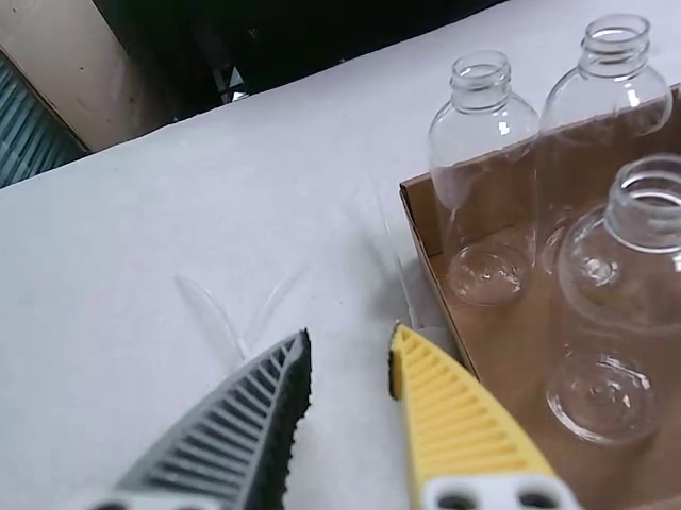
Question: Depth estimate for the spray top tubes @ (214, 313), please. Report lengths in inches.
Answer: Maybe 10.8 in.

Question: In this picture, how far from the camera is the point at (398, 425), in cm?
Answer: I'd say 20.5 cm.

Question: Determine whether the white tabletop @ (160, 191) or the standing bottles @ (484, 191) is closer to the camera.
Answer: The nearer one is the standing bottles.

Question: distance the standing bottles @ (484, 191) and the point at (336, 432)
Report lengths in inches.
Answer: I get 4.7 in.

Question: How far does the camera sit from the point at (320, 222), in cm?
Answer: 30.0 cm or so.

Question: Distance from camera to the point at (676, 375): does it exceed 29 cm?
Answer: No.

